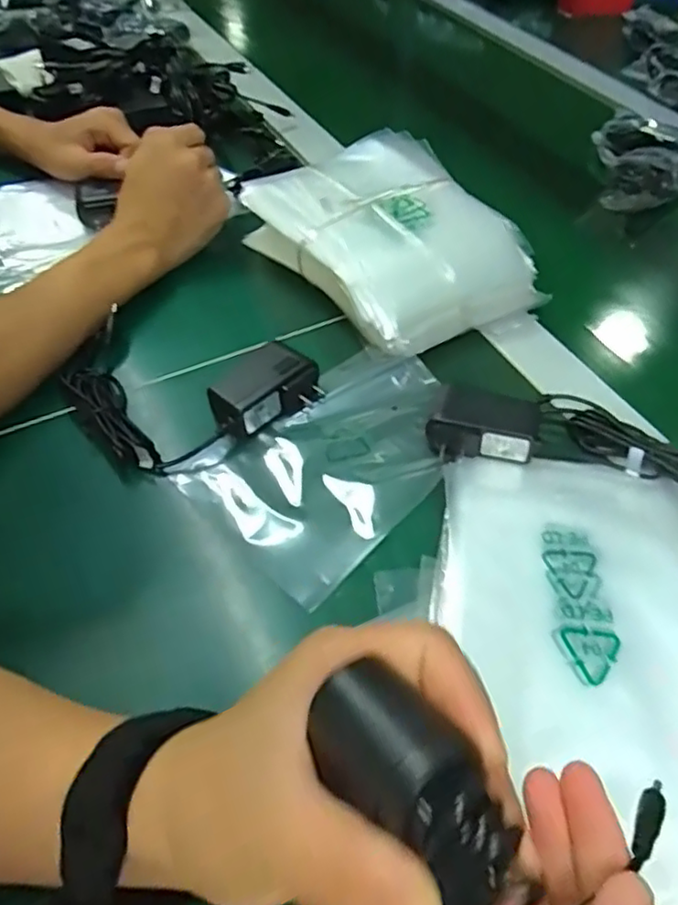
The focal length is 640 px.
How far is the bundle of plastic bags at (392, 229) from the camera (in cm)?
54.0
